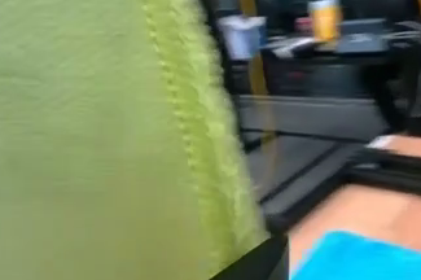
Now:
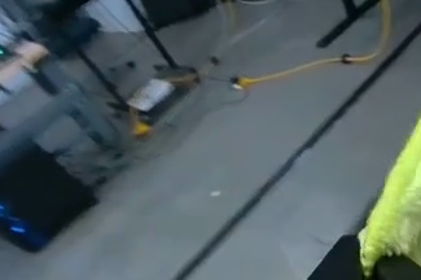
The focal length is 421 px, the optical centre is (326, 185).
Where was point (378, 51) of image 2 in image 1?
[262, 184]
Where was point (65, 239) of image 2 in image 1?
out of view
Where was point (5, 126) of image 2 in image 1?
out of view
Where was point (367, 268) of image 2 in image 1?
on the gripper
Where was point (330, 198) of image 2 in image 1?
out of view
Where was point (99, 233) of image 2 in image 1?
out of view
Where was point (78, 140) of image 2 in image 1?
out of view
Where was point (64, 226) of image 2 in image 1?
out of view
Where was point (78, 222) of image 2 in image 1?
out of view
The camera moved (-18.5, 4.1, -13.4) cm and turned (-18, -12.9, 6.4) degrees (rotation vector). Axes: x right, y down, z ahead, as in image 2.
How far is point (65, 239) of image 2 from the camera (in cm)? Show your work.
In image 1: out of view, so can't triangulate
Depth ≈ 242.8 cm
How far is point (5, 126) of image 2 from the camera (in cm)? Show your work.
In image 1: out of view, so can't triangulate
Depth ≈ 255.8 cm
